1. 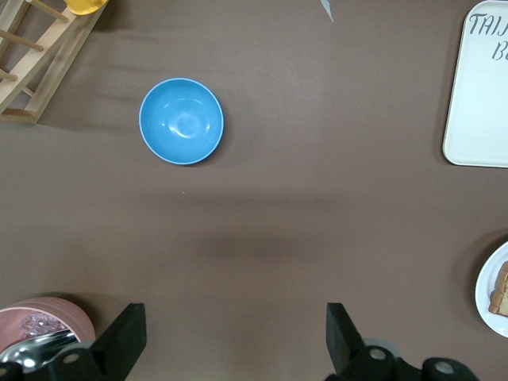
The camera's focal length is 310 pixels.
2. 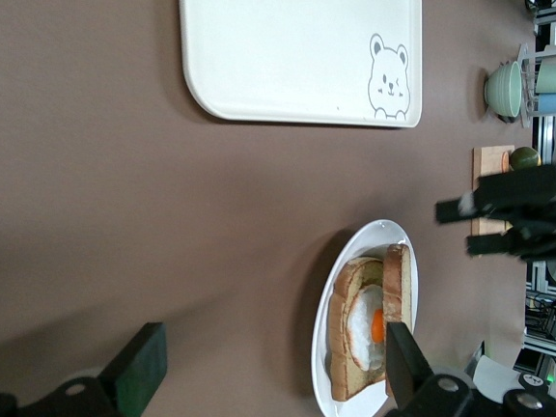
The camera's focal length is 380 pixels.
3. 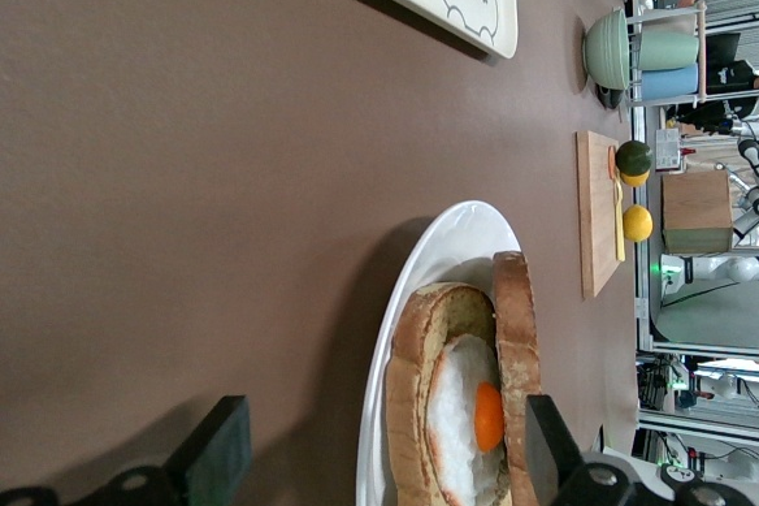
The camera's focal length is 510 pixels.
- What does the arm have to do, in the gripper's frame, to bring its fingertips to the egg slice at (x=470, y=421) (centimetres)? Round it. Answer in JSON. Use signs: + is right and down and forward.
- {"right_cm": 4, "down_cm": 5, "forward_cm": 9}
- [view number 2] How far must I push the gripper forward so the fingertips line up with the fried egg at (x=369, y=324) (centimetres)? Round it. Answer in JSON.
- {"estimate_cm": 22}
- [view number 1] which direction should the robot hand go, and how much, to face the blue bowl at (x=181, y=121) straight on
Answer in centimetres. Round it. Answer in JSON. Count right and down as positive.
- {"right_cm": -12, "down_cm": -15}
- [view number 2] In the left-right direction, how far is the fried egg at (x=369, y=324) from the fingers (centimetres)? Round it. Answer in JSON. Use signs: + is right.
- {"right_cm": 8}
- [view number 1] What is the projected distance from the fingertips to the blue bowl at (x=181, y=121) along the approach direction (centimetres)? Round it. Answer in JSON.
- {"estimate_cm": 38}
